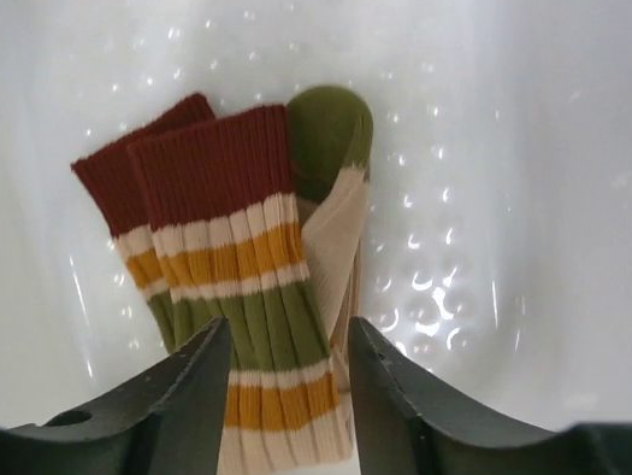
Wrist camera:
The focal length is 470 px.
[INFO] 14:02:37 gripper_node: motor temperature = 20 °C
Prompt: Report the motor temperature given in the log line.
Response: 20 °C

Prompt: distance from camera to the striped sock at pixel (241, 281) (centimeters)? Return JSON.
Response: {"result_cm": 19.0}

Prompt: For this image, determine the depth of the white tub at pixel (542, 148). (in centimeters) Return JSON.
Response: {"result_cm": 19.9}

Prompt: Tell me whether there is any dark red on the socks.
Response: Yes, the cuffs of the socks are dark red.

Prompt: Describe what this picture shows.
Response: A pair of ribbed socks with dark red, cream, mustard and green stripes lies on a glossy white surface with raised bumps, between two dark gripper fingers.

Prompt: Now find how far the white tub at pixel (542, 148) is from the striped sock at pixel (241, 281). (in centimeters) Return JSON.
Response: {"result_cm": 13.5}

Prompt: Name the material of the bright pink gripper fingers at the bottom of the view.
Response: The gripper fingers are black, not bright pink, and their material isn't clear from the photo.

